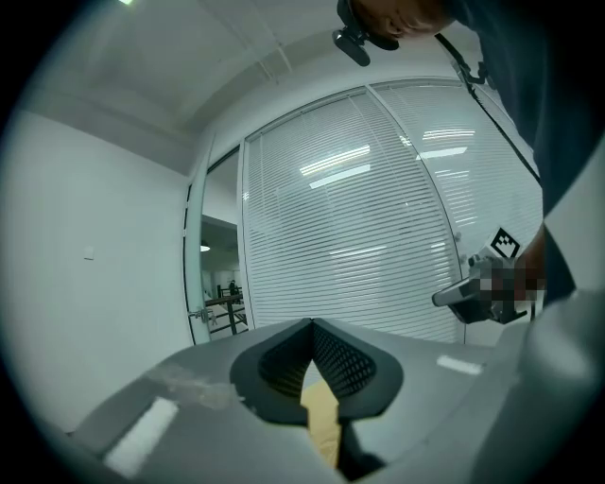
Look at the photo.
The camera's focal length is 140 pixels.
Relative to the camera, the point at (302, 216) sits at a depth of 0.78m.
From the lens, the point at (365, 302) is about 0.61m away.
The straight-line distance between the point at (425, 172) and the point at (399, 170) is 0.14m.
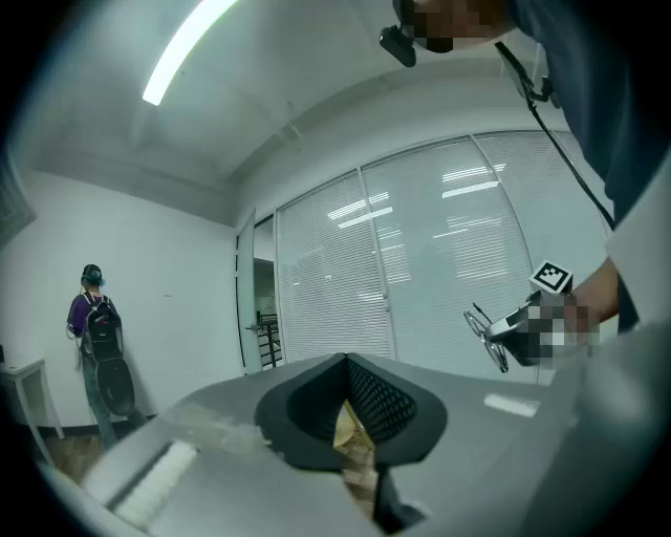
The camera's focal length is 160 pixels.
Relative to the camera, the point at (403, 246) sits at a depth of 1.16m.
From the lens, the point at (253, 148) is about 1.85m away.
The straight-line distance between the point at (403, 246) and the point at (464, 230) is 0.48m.
